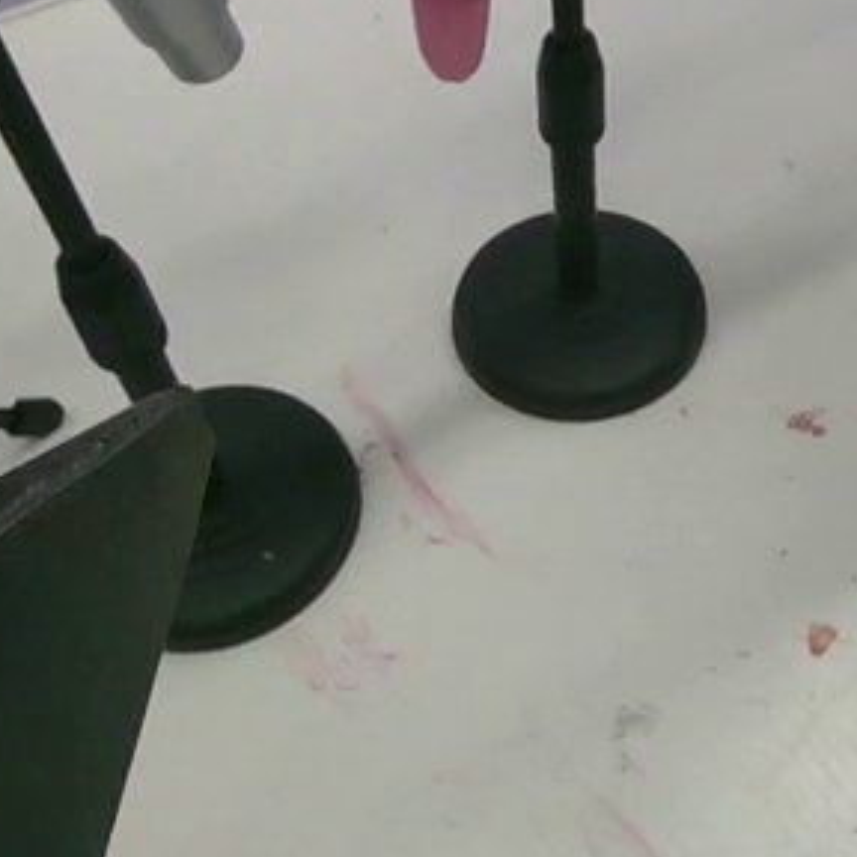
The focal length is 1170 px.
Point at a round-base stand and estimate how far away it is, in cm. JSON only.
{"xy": [281, 522], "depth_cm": 43.0}
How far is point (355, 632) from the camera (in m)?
0.417
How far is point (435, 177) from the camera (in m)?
0.575
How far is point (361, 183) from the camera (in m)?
0.573
